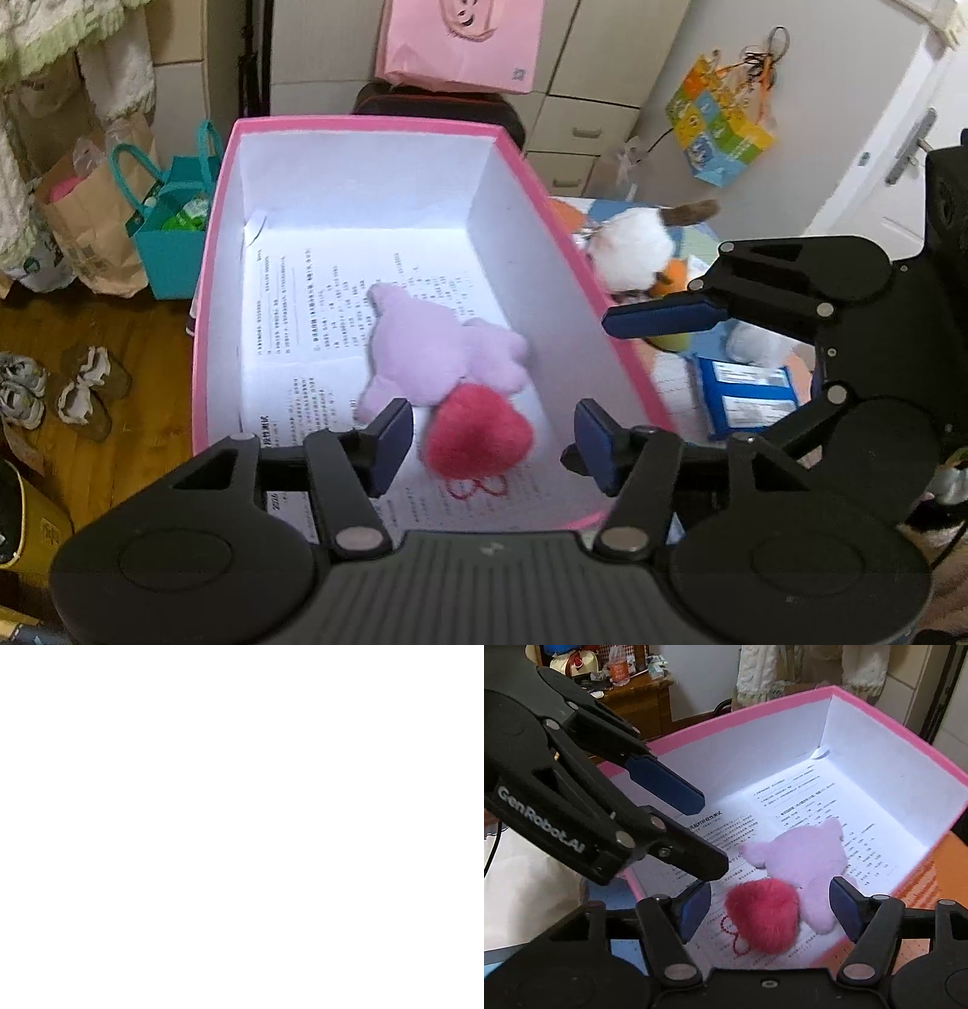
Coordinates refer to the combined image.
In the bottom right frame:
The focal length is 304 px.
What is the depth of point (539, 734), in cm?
8.6
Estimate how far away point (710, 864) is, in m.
0.135
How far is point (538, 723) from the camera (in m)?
0.091
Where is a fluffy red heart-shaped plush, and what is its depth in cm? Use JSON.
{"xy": [764, 918], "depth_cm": 21.8}
